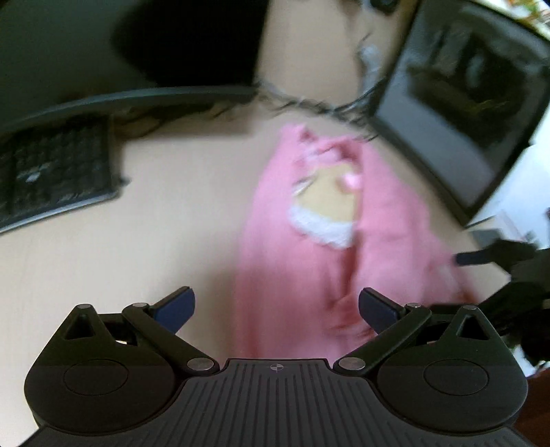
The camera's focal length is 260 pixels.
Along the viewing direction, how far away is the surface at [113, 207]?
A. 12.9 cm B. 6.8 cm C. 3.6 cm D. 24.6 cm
D

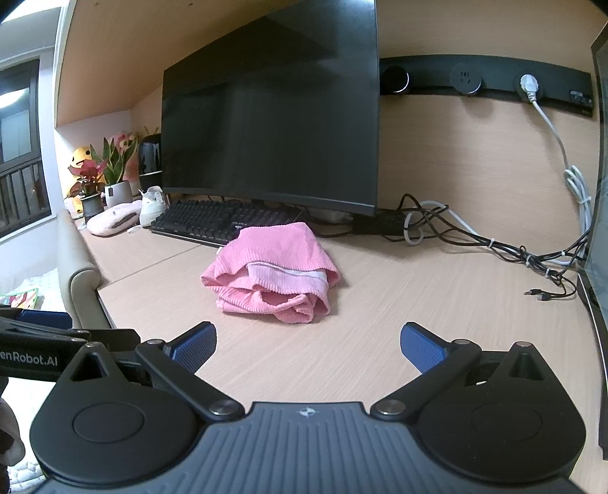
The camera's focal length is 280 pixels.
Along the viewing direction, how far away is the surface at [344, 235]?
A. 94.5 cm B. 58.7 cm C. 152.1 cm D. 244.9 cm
B

